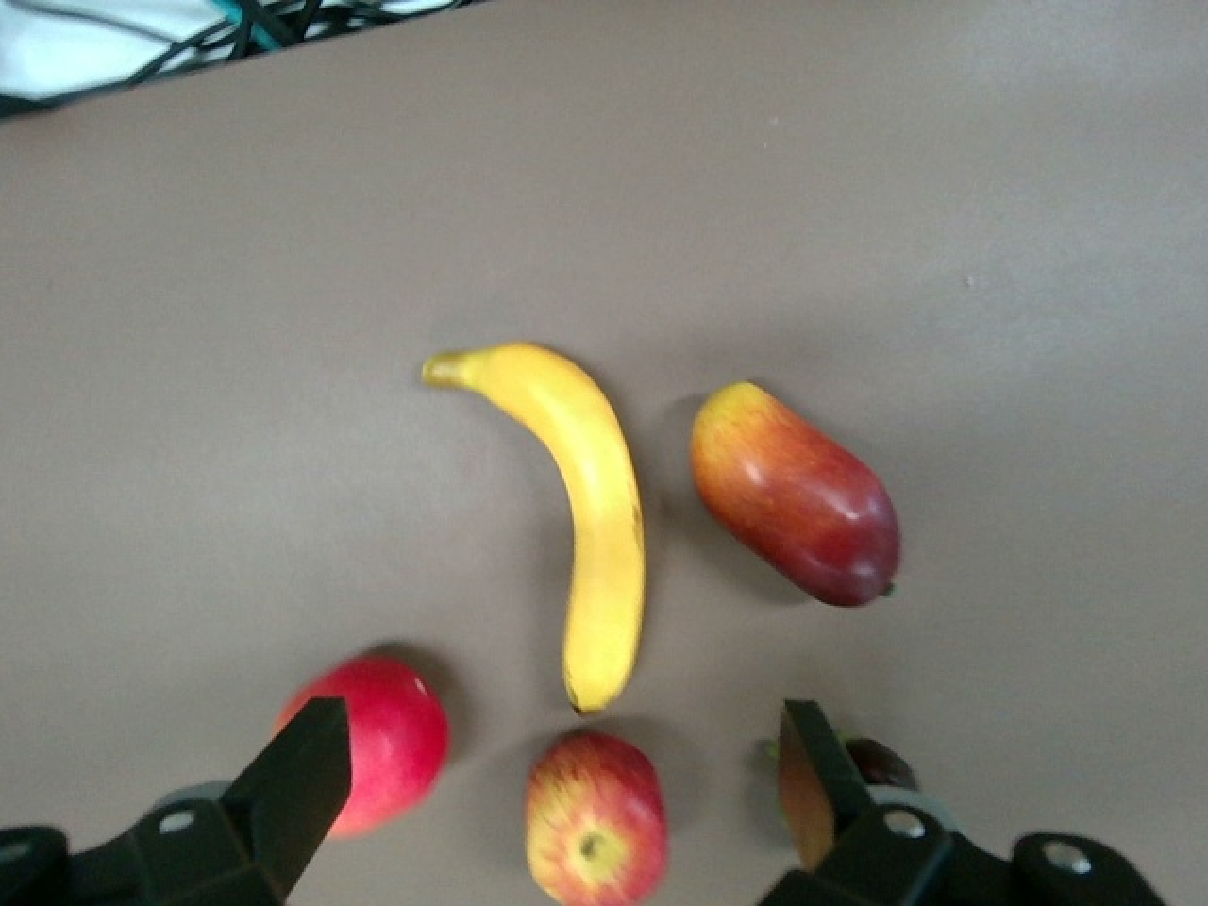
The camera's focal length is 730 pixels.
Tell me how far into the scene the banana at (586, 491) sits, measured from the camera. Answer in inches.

Relative to the camera, the banana at (586, 491) sits at a depth of 13.2 inches.

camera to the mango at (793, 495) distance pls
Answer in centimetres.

Looking through the camera, the mango at (793, 495) is about 32.2 centimetres away.

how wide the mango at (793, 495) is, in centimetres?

The mango at (793, 495) is approximately 6.2 centimetres in width.

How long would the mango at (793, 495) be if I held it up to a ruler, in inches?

The object referred to as the mango at (793, 495) is roughly 4.6 inches long.

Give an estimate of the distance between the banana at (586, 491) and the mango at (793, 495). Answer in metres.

Straight-line distance, the banana at (586, 491) to the mango at (793, 495): 0.093 metres.

